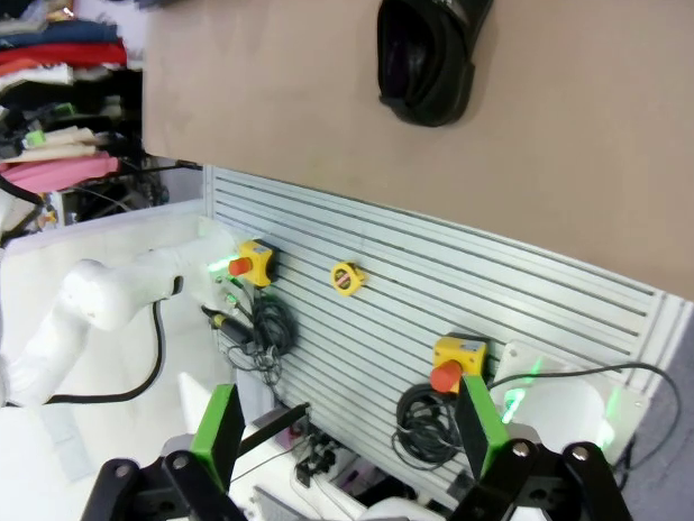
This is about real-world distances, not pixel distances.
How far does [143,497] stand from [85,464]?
2.545 meters

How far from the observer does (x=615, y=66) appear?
29.0 cm

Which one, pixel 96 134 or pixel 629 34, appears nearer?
pixel 629 34

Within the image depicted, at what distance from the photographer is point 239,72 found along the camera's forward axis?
61.9 cm

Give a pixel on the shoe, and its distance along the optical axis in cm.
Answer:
(427, 56), 34.4 cm

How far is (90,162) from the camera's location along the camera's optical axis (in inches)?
62.09

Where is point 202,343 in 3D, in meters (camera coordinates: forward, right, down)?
(2.309, -0.865, 0.491)

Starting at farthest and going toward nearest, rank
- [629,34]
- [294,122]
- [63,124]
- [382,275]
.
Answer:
[63,124] → [382,275] → [294,122] → [629,34]

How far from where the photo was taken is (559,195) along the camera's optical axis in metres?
0.364

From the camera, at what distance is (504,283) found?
562mm

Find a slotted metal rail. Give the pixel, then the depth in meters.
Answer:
(455, 286), 0.619 meters

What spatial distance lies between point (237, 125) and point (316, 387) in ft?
1.953

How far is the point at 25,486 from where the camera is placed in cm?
151.2

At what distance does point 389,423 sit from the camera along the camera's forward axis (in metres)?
0.784

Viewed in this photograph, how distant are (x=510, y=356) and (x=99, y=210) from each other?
13.231 ft

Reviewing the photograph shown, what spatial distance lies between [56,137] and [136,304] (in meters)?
1.218

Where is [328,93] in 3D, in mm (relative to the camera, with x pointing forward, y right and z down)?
(516, -24, -223)

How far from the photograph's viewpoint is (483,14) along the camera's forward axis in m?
0.337

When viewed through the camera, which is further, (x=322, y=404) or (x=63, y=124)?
(x=63, y=124)
